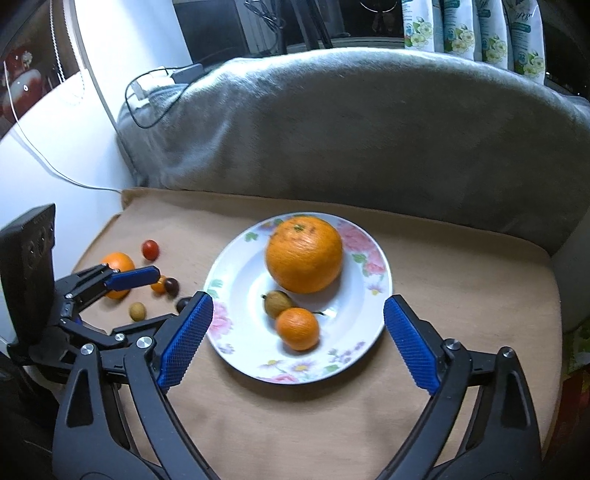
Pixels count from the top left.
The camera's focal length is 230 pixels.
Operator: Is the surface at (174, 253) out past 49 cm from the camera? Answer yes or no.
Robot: No.
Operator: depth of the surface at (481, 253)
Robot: 18.5 cm.
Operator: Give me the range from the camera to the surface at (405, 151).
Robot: Roughly 18.4 cm.
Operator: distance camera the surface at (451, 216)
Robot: Close to 20.9 cm.
